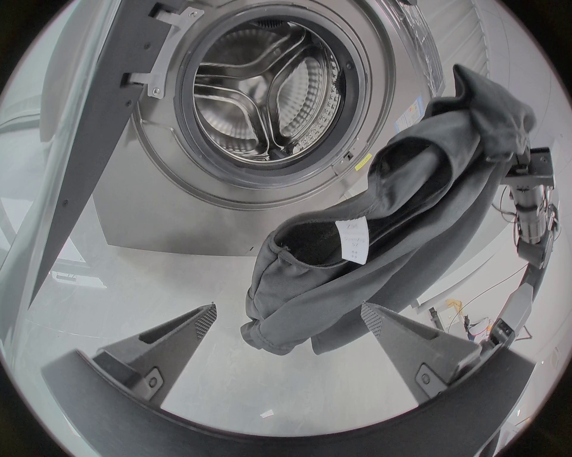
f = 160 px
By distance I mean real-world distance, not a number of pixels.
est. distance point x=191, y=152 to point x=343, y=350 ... 77.9 cm.
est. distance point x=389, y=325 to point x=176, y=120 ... 31.1 cm.
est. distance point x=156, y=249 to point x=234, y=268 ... 24.2 cm.
